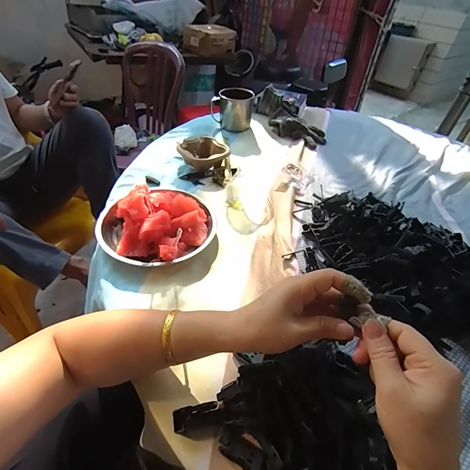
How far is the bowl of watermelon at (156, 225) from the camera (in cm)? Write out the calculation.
Edge pixels: (95, 227), (216, 227)
True size ≈ 19.3 cm
Size in pixels = 216 − 95 = 121 px
Focal length ≈ 290 px
Distance = focal length × true size ÷ size in pixels = 290 × 19.3 ÷ 121 = 46.3 cm
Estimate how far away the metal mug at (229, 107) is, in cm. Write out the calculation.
Edge pixels: (232, 87), (232, 132)
True size ≈ 12.6 cm
Size in pixels = 132 − 87 = 45 px
Distance = focal length × true size ÷ size in pixels = 290 × 12.6 ÷ 45 = 81.2 cm
